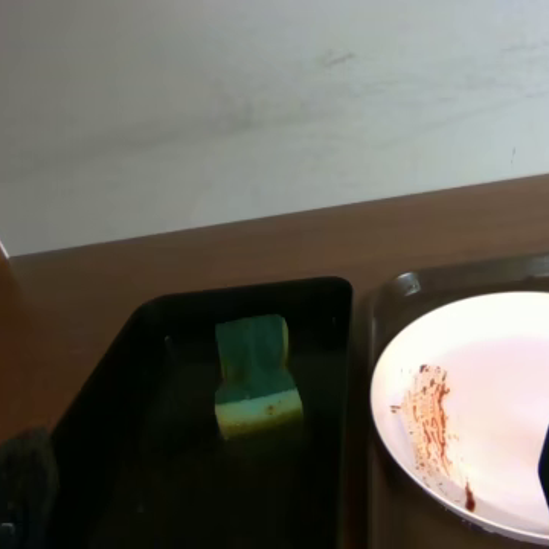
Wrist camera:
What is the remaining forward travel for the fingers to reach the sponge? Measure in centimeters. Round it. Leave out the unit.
18
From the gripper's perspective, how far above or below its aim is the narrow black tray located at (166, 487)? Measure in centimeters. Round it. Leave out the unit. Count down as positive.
18
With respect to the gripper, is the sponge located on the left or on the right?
left
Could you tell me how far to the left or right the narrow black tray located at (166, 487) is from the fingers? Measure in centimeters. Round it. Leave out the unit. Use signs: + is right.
-8
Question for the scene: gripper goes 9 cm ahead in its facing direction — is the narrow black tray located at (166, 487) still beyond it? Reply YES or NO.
YES
